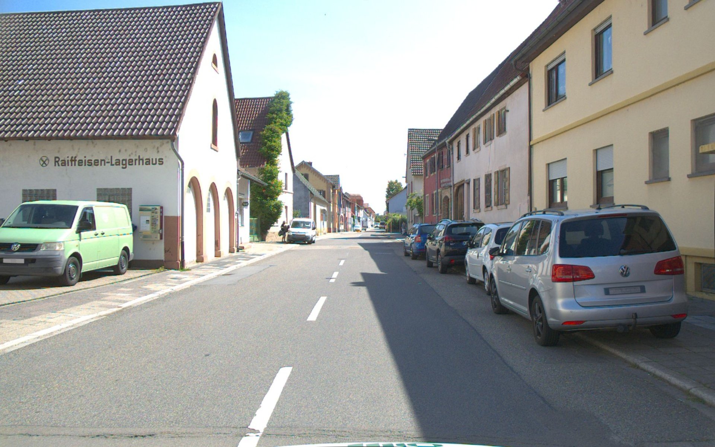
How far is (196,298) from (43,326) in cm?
363

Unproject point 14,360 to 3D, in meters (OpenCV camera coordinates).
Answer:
(-3.98, 1.53, 6.86)

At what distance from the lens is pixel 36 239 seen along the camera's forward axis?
13493mm

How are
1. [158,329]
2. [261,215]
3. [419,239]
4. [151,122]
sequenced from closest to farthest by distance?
[158,329] < [151,122] < [419,239] < [261,215]

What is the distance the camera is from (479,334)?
8.29 meters

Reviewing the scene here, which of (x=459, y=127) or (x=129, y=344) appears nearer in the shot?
(x=129, y=344)

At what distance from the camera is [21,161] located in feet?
64.9

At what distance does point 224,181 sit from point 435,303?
679 inches

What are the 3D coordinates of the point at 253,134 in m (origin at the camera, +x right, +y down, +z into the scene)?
(-8.46, -6.25, 46.27)

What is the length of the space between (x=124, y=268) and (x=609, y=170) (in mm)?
13546

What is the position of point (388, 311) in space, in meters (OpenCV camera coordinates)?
(0.43, 1.50, 10.36)

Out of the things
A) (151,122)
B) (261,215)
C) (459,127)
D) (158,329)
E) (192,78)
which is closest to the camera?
(158,329)

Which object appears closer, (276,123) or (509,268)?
(509,268)

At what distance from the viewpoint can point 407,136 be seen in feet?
209

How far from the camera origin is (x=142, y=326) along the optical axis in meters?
9.04

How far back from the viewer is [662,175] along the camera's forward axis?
12419 millimetres

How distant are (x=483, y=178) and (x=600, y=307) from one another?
828 inches

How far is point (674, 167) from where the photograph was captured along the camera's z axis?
1180 cm

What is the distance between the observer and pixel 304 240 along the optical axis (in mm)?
42610

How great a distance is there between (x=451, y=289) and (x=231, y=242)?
17.7 m

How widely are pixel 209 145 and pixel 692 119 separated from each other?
17.4 m

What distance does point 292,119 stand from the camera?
48.7 m

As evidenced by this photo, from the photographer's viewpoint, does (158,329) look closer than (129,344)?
No
